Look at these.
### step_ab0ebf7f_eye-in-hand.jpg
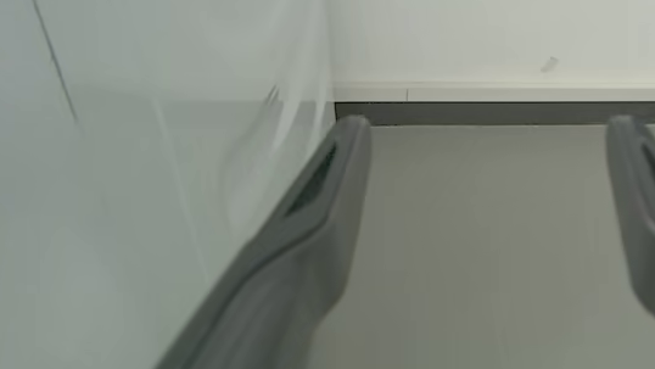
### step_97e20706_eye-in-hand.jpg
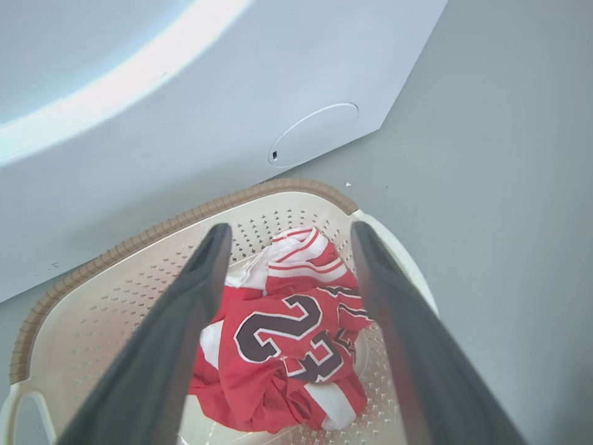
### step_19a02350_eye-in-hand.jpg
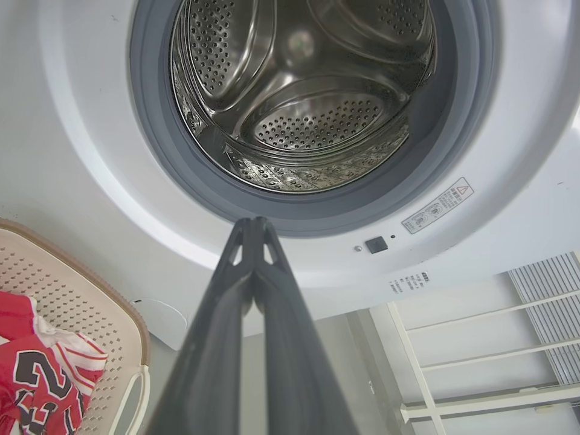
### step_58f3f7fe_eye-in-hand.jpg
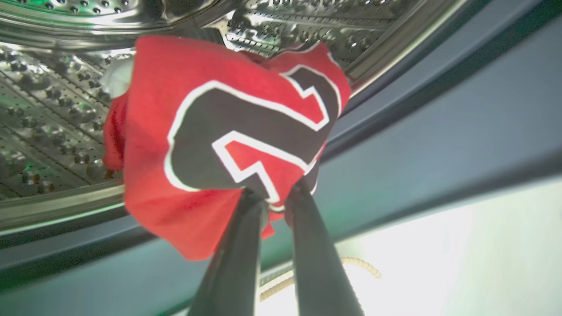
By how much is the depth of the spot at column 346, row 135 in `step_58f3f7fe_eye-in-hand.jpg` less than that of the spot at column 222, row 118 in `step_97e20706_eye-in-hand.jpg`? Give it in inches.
2.7 inches
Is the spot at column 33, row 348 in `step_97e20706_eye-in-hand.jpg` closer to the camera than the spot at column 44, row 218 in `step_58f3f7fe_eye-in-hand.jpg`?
Nope
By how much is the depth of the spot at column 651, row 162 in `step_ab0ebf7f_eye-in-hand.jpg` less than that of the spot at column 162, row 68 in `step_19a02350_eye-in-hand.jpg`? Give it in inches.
8.1 inches
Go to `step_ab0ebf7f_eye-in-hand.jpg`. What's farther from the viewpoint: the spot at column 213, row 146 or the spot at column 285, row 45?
The spot at column 285, row 45
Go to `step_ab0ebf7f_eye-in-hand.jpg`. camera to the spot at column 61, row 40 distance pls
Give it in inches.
8.2 inches
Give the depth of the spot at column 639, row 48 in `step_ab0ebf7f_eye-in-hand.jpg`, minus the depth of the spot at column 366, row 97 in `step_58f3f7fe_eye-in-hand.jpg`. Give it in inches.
25.1 inches
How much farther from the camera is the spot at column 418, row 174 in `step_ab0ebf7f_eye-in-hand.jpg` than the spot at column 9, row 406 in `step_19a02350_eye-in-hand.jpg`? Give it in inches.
22.4 inches
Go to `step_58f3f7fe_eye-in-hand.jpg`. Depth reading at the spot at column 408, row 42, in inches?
5.7 inches
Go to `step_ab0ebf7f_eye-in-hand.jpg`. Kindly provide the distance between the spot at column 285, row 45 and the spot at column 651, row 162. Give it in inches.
18.3 inches
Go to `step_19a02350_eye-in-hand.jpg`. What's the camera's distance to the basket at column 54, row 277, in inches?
14.7 inches
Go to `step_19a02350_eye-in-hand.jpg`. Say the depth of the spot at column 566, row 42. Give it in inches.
9.8 inches
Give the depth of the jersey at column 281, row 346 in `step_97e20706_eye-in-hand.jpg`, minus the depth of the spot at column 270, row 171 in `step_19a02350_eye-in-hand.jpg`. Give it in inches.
-17.4 inches
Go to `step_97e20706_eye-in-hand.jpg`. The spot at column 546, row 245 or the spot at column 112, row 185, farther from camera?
The spot at column 546, row 245
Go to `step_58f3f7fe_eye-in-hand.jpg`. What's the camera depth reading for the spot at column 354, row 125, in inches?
6.7 inches
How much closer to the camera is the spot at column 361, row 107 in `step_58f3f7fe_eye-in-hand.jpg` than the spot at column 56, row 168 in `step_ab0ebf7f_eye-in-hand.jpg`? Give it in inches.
2.5 inches
